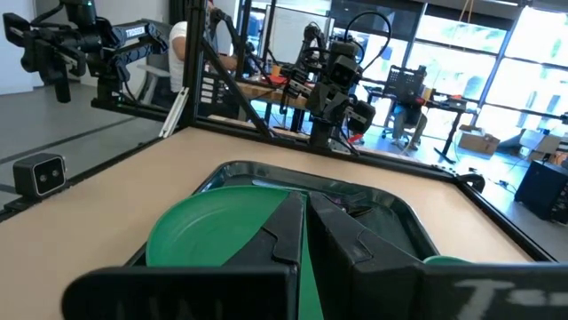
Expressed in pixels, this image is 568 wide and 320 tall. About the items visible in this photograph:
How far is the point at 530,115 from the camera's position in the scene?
4.423 m

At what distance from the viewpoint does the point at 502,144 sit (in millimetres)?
4647

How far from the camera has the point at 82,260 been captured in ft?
0.978

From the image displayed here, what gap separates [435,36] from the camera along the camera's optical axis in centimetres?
440.8

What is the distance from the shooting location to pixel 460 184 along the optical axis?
0.731 metres

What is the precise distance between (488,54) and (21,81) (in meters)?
6.411

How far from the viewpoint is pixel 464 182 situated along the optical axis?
72.7cm

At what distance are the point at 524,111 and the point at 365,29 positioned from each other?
109.18 inches

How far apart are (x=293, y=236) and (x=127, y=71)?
2.925ft

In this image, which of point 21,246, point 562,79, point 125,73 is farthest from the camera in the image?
point 562,79

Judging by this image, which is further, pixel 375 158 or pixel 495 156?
pixel 495 156

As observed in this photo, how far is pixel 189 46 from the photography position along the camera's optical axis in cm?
71.1

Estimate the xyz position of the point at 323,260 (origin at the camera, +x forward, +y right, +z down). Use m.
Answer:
(0.082, 0.012, 0.029)

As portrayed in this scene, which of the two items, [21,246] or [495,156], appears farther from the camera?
[495,156]

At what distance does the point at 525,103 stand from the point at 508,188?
1619mm

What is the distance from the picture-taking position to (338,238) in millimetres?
71

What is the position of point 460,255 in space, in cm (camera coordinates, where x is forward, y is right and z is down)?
(43.7, 27.2, 14.7)
